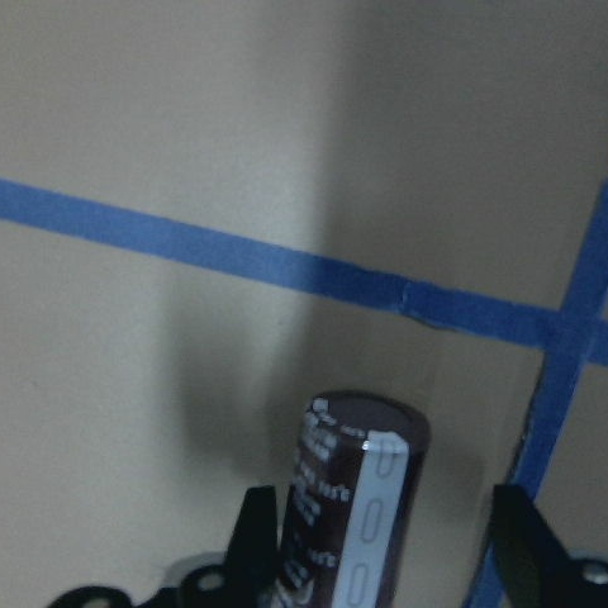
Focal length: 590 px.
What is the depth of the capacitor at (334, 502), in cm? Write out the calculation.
Actual size ≈ 3.0 cm
Edge pixels: (288, 492), (408, 519)
Apparent size = √((408 - 288)² + (519 - 492)²) = 123 px
Depth = focal length × actual size / apparent size = 590 × 3.0 / 123 = 14.4 cm
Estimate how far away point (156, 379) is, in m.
0.154
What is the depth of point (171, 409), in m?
0.156
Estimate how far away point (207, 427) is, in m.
0.156
